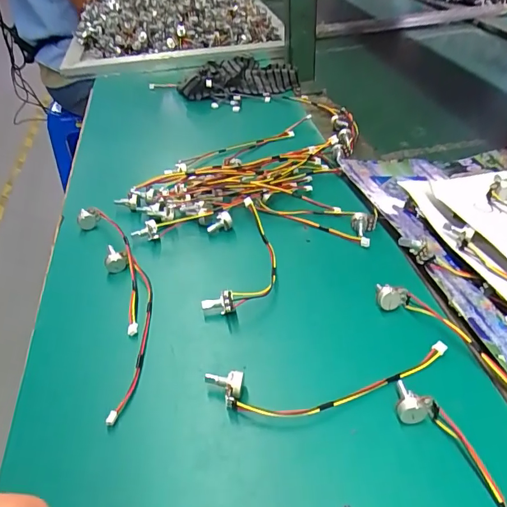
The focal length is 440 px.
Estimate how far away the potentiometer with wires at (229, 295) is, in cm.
37.1
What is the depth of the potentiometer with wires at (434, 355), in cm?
27.8
